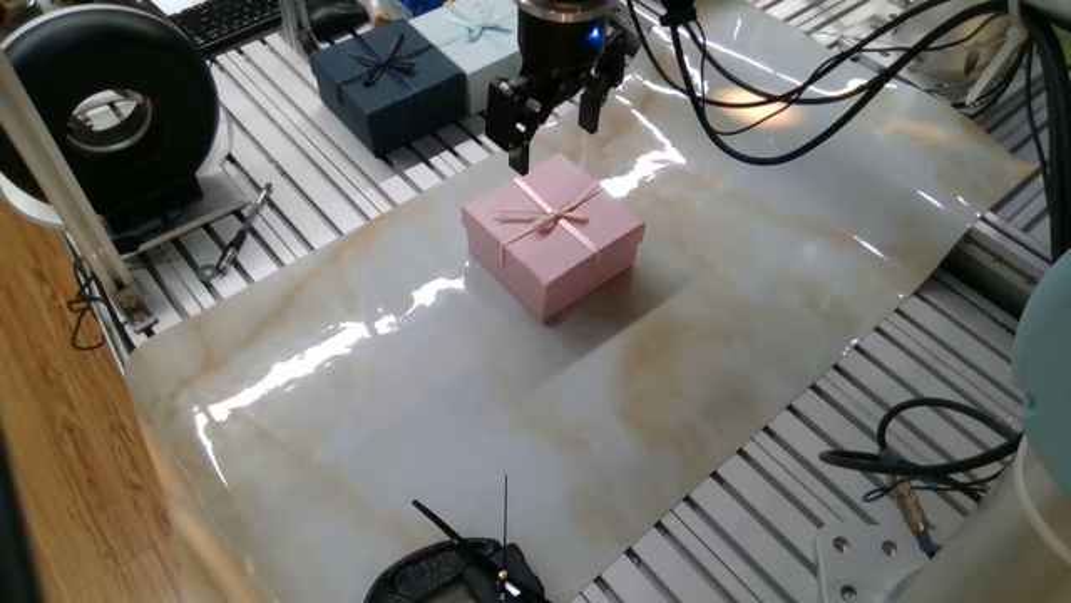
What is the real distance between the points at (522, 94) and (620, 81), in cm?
10.5
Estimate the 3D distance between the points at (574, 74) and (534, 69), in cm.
5.0
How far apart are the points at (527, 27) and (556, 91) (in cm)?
6.2
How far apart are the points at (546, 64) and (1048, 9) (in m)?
0.36
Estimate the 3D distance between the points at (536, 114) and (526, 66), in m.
0.04
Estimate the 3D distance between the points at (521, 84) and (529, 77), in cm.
0.9
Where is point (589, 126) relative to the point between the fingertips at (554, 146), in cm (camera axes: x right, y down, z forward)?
3.5, -2.2, 1.2
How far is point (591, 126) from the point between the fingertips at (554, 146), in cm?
4.3
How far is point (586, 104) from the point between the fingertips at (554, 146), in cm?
5.0
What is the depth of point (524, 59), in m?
0.65
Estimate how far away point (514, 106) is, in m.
0.65
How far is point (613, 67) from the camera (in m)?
0.72
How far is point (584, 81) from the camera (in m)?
0.68
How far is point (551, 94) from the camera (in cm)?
66.5
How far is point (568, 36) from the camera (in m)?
0.61
